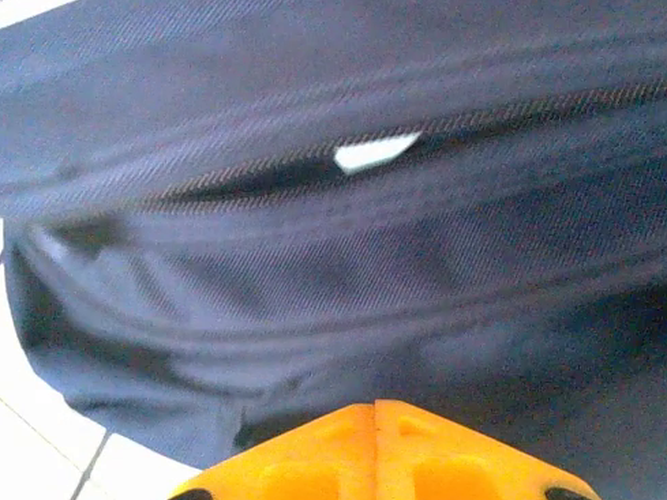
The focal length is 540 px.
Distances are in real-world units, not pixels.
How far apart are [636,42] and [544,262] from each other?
1.91 inches

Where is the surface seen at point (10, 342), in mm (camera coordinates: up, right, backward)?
(-43, -151, -259)

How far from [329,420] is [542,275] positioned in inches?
2.49

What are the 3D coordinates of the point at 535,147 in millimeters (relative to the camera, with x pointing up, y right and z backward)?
(22, 43, -111)

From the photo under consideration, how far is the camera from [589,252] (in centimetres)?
11.7

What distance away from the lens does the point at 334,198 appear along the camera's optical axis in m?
0.119

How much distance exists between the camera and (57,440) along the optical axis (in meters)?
0.242

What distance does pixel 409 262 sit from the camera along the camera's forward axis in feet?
0.407

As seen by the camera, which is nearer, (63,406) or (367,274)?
(367,274)

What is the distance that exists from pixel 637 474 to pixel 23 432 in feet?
0.807

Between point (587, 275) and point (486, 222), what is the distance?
0.026 meters

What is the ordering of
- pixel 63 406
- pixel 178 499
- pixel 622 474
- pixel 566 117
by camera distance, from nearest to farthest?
pixel 178 499 → pixel 566 117 → pixel 622 474 → pixel 63 406

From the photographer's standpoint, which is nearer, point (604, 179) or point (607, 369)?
point (604, 179)

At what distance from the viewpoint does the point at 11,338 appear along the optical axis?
25.9 centimetres

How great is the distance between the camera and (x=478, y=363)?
0.460 feet

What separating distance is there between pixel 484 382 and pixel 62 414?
0.632 ft

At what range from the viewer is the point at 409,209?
119 mm

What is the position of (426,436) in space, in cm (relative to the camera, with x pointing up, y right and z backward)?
(-2.7, 1.3, -7.8)

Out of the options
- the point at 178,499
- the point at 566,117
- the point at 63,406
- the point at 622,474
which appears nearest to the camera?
the point at 178,499

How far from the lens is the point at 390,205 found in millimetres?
118

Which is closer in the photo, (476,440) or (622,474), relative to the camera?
(476,440)

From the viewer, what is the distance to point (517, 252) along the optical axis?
0.120m
